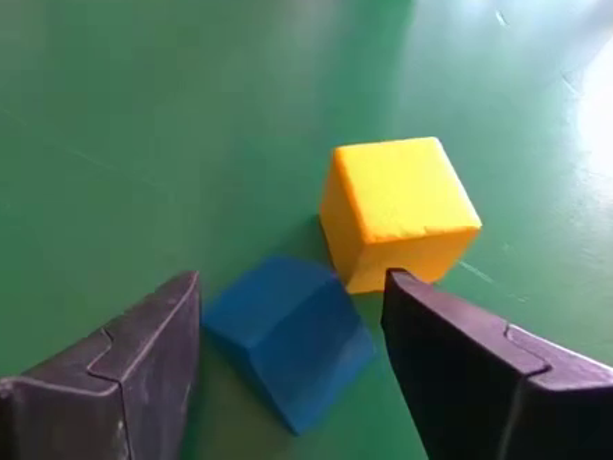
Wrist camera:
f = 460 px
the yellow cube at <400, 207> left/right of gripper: right
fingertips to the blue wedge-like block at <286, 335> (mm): 13
